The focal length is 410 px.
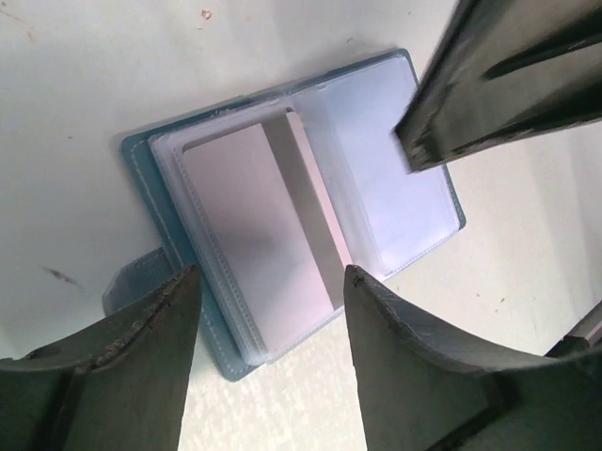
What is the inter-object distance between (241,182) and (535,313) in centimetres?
23.4

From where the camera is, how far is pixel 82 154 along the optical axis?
5.38 inches

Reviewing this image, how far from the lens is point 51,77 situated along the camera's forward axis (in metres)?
0.13

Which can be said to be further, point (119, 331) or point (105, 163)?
point (105, 163)

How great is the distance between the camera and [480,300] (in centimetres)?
25.1

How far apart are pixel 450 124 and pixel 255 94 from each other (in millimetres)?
82

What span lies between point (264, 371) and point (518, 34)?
15.0cm

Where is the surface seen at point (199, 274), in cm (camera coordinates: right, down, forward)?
(-3.8, 1.8, 14.7)

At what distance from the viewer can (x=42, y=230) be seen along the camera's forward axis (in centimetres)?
13.0

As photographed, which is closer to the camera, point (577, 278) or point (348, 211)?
point (348, 211)

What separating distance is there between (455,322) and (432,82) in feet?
0.49

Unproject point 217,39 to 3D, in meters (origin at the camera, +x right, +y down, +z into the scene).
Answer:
(-0.035, -0.077, 0.165)

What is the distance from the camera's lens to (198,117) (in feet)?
0.52

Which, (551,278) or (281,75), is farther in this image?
(551,278)

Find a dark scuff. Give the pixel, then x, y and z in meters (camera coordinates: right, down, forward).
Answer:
(58,275), at (-0.083, 0.017, 0.132)

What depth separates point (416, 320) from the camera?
0.309 ft

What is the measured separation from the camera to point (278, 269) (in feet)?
0.54

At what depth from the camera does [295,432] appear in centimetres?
18.0
